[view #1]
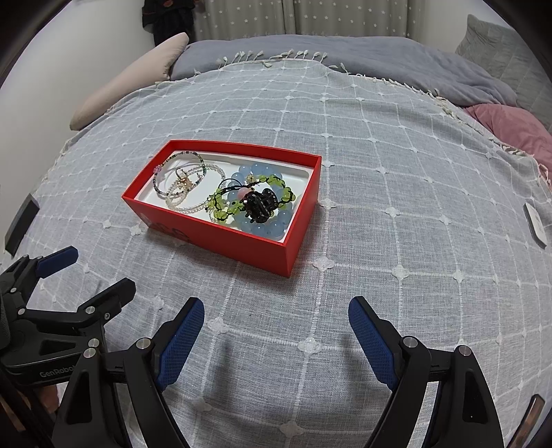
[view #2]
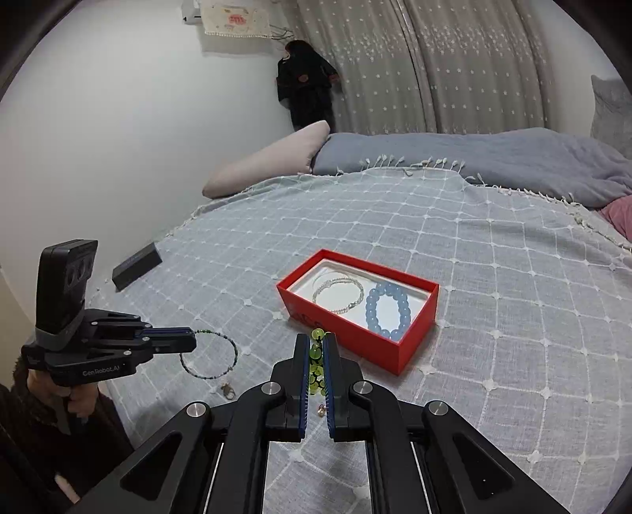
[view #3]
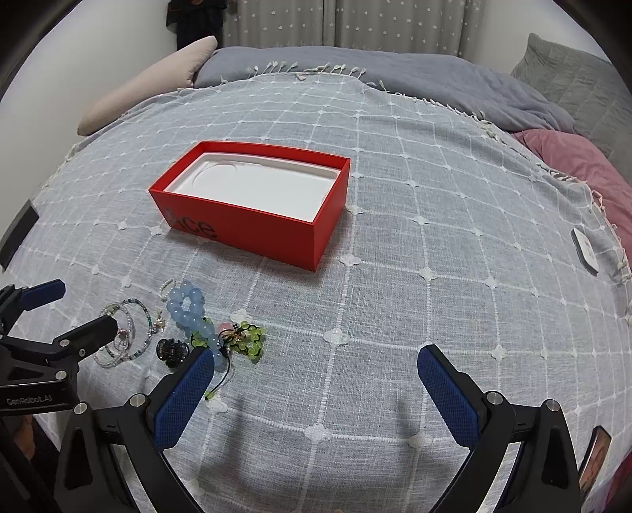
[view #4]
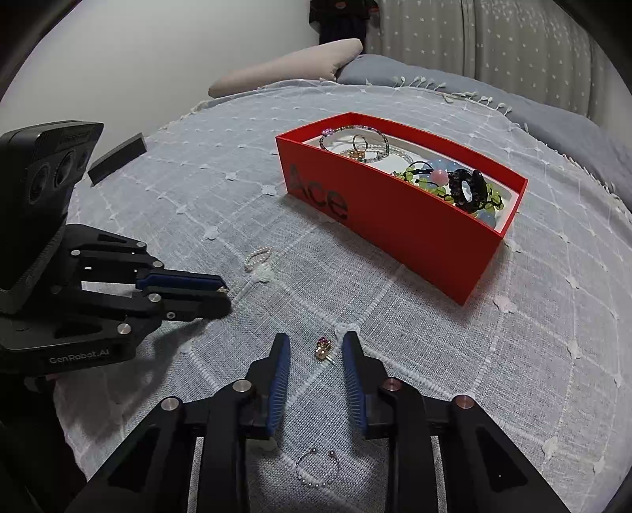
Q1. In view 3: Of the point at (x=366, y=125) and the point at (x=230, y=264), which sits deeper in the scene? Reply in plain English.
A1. The point at (x=366, y=125) is farther.

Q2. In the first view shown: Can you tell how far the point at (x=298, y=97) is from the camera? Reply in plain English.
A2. Depth: 361 mm.

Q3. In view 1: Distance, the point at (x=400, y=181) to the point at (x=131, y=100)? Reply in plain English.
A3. Straight line: 894 mm.

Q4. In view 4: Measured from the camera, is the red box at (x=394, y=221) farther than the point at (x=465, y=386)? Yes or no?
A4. yes

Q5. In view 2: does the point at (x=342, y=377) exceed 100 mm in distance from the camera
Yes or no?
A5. no

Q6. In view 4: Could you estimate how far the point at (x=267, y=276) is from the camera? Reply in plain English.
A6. Close to 154 mm.

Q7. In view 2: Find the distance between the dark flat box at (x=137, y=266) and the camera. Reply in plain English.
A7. Close to 605 mm.

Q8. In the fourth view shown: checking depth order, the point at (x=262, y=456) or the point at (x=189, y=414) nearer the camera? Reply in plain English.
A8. The point at (x=189, y=414) is nearer.

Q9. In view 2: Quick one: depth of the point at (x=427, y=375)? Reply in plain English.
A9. The point at (x=427, y=375) sits about 217 mm away.

